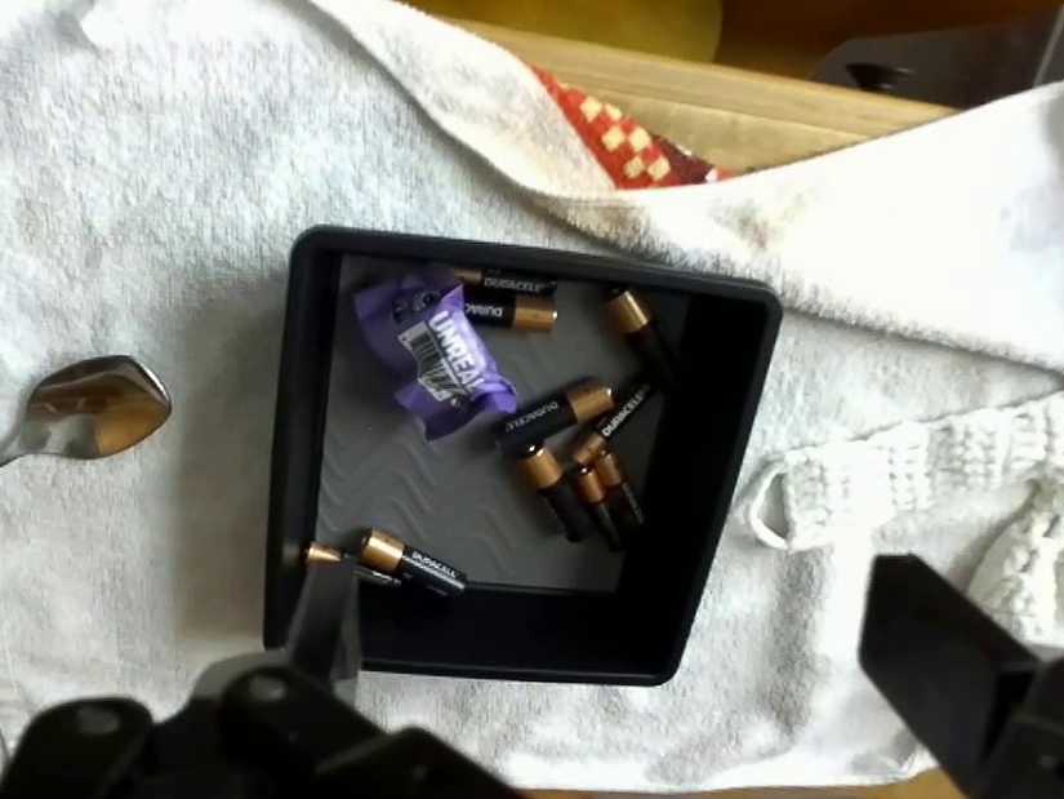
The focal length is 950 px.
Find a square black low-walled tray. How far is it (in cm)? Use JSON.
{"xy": [573, 611], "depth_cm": 42.1}
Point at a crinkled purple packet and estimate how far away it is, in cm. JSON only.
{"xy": [424, 343], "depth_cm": 34.0}
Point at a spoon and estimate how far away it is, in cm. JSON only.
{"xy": [98, 404], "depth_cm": 36.0}
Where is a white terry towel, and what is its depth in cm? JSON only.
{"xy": [1004, 256], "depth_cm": 36.6}
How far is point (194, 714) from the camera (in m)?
0.117
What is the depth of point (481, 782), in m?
0.090
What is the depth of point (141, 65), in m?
0.322
